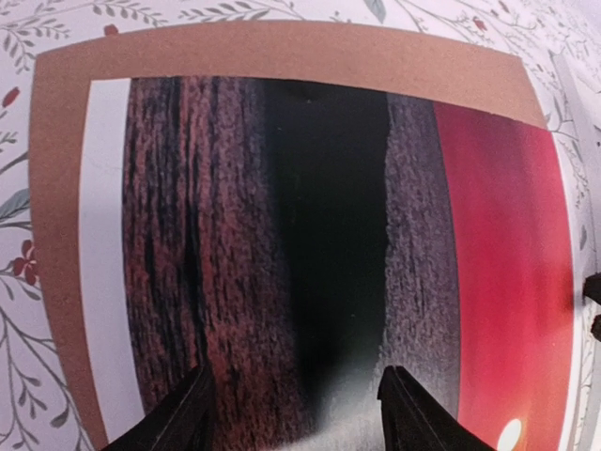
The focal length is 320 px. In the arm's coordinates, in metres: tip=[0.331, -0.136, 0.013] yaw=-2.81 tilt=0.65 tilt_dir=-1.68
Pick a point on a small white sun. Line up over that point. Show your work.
Small white sun: pixel (510, 436)
Going straight down, the gripper lands at: (288, 372)
Error right in the picture: about 0.139 m
Error up in the picture: about -0.074 m
Picture right, in the arm's axes = (cos(yaw), sin(yaw)) = (cos(-2.81), sin(-2.81)) = (-0.946, -0.326)
Picture up, in the arm's axes = (-sin(yaw), cos(yaw)) = (0.326, -0.946)
Move = error right * picture right + error up * picture up = 0.139 * (-0.946, -0.326) + (-0.074) * (0.326, -0.946) = (-0.156, 0.025) m
New position = tip + move = (0.331, -0.136) + (-0.156, 0.025) = (0.175, -0.111) m
Length of the move = sqrt((-0.156)^2 + 0.025^2) = 0.158 m
Lined up to begin with (within 0.02 m)? 0.158 >= 0.02, so no
